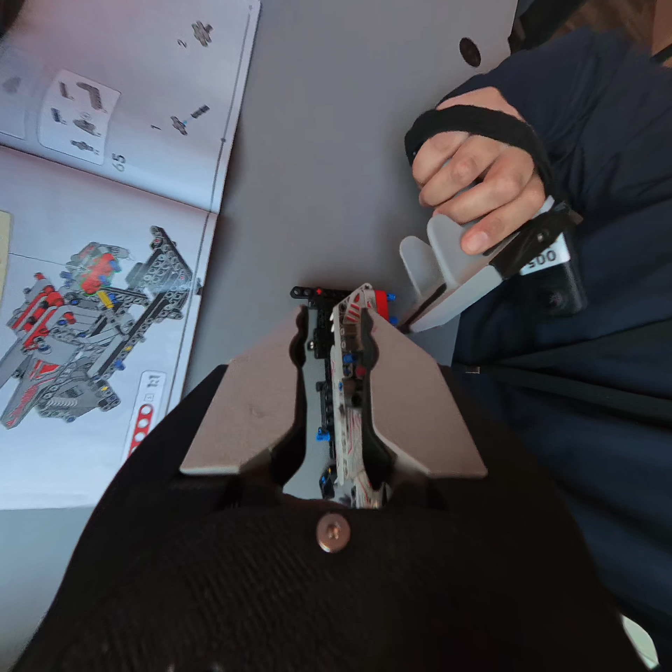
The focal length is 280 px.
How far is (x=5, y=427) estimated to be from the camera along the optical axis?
0.153 m

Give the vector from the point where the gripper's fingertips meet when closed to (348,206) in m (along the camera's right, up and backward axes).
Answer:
(0.011, 0.102, -0.103)

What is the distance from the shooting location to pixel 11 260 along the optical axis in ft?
0.504

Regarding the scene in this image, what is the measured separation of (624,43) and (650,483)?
44.2 cm

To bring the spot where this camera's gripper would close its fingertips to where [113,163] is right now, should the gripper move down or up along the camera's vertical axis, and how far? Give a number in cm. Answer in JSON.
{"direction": "up", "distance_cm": 9.4}

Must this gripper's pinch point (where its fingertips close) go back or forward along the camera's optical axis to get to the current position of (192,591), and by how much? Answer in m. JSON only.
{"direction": "back", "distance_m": 0.109}

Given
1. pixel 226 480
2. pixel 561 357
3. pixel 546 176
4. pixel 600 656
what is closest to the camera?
pixel 600 656

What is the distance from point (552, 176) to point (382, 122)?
6.59 inches

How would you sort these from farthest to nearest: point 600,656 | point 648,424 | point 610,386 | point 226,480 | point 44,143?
point 610,386 → point 648,424 → point 44,143 → point 226,480 → point 600,656

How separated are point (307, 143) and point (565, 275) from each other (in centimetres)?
24.1

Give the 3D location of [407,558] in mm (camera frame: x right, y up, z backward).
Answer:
(12, -37, -47)

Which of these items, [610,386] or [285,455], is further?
[610,386]

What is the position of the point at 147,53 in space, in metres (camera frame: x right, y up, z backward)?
(-0.131, 0.197, -0.197)

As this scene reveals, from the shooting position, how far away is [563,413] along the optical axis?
0.257 meters

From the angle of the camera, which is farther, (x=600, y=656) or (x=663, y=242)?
(x=663, y=242)

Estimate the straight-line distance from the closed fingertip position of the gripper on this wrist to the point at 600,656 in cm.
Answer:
13.3

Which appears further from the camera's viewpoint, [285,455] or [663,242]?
[663,242]

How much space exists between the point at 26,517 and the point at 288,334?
188mm

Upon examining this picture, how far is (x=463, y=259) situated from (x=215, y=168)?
0.183 meters

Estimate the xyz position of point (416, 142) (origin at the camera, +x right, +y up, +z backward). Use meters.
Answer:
(0.059, 0.142, -0.207)

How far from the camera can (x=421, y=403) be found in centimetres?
8.0

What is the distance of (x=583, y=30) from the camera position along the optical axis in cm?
30.6

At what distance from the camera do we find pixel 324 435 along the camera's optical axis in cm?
20.9

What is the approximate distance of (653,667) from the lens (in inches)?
8.12

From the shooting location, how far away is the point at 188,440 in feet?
0.229

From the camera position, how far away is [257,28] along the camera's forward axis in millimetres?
233

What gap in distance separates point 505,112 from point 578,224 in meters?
0.241
